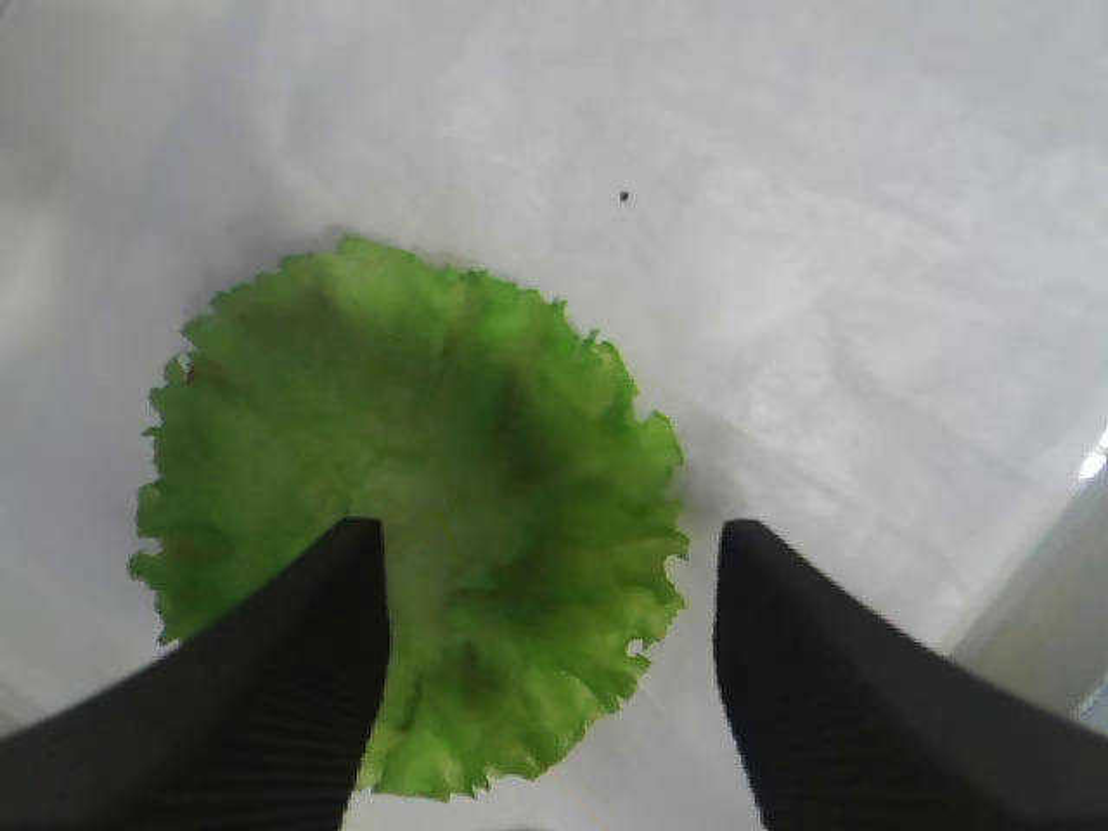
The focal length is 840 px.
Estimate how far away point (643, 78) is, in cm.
17.4
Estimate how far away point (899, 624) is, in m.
0.18
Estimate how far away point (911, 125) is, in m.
0.17
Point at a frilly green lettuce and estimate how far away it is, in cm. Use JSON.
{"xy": [367, 381], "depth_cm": 17.4}
